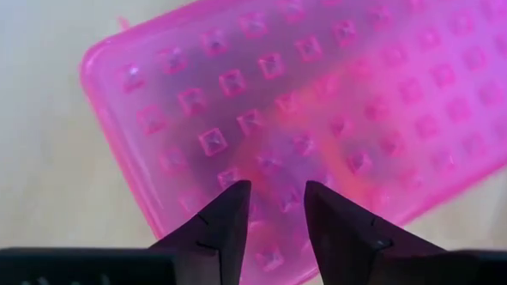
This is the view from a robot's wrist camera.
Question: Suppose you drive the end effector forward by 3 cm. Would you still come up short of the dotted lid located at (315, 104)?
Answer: Yes

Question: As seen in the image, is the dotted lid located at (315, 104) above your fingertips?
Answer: Yes.

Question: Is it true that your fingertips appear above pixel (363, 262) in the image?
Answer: Yes.

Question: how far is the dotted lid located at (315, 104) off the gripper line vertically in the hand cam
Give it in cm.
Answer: 2.7 cm up in the tool frame.

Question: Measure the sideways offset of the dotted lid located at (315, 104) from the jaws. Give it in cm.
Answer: 2.5 cm to the right, more or less.

